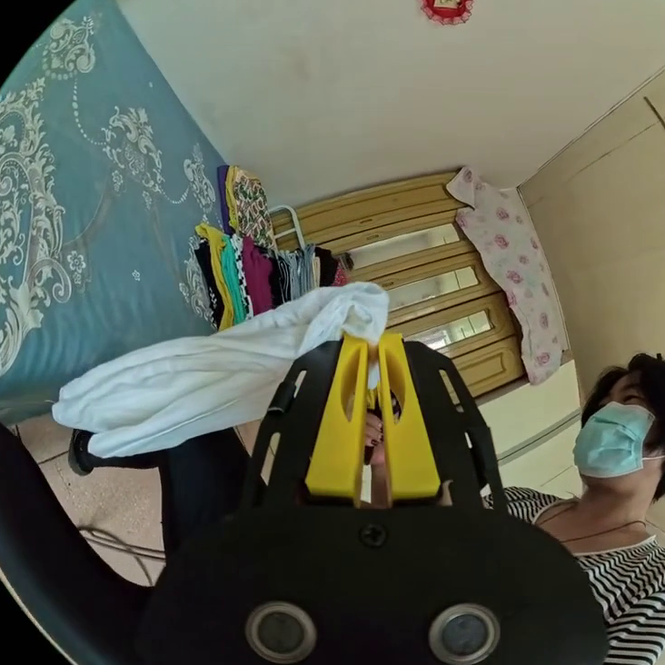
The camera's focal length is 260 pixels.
Compute the norm of the vector from point (564,165) to point (577,200). [feet] Answer in JSON.
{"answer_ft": 1.6}

Compute the norm of the vector from point (456,201) to point (508,461). [feet] Answer in JSON.
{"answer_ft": 10.1}

Compute the norm of the vector from point (400,252) to point (441,337). [feet] Answer in JSON.
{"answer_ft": 3.3}

Which is farther away in this picture, point (227,251) or point (441,337)? Answer in JSON.
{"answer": "point (441,337)"}

Please tell me the depth of point (577,200) as seen from the camera. [feet] Answer in JSON.
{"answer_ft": 6.1}

